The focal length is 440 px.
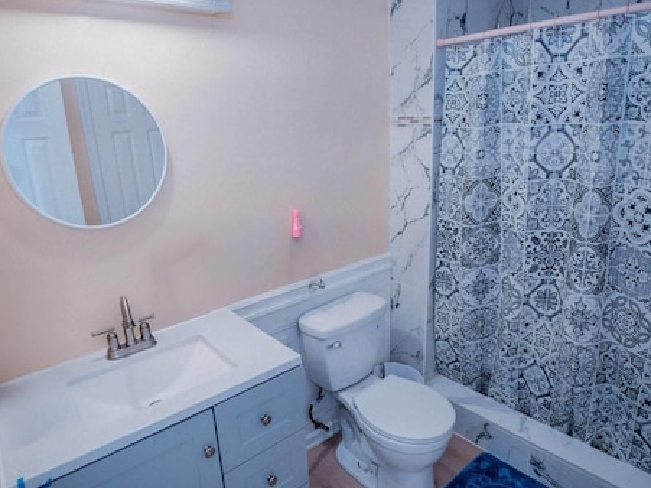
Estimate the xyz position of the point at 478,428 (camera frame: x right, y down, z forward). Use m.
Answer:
(0.76, 0.91, 2.15)

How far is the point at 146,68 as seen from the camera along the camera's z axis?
4.79 feet

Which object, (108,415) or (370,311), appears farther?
(370,311)

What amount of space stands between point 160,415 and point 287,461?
1.78 feet

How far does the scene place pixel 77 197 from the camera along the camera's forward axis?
4.62 feet

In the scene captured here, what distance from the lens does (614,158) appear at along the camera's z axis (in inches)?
62.5

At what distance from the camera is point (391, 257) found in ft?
7.79

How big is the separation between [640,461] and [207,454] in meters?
1.71

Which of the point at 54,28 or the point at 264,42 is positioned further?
the point at 264,42

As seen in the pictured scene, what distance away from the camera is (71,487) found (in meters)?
1.08

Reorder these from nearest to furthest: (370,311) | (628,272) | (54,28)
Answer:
(54,28) < (628,272) < (370,311)

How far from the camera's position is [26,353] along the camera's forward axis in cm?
140

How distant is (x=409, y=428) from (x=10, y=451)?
1263 millimetres

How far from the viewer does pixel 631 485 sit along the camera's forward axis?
1690 millimetres

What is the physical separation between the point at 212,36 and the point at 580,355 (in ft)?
6.28

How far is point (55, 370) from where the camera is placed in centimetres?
145

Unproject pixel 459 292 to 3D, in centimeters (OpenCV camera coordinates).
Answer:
(66, 24, 214)

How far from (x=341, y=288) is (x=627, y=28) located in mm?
1510

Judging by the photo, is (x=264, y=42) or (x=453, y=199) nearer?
(x=264, y=42)

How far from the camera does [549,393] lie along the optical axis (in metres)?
1.98

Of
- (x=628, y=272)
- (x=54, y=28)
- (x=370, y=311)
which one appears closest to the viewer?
(x=54, y=28)

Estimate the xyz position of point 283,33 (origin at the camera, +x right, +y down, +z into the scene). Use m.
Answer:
(-0.16, -0.83, 1.74)

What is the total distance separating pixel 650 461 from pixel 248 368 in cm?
165
